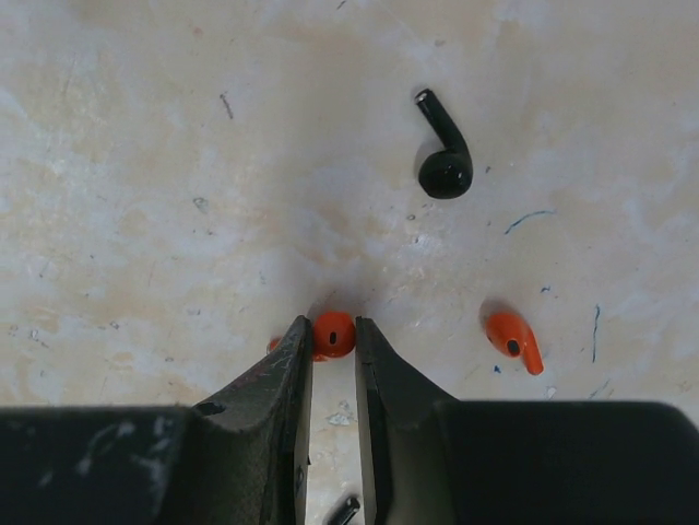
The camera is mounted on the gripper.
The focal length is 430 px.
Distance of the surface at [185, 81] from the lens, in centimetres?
12.4cm.
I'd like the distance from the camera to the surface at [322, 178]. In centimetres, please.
13.6cm.
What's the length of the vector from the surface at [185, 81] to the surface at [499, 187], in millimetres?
102mm.
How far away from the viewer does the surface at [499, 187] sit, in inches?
5.5in.
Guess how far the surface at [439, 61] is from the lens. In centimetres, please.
12.6cm.
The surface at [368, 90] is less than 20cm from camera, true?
Yes.
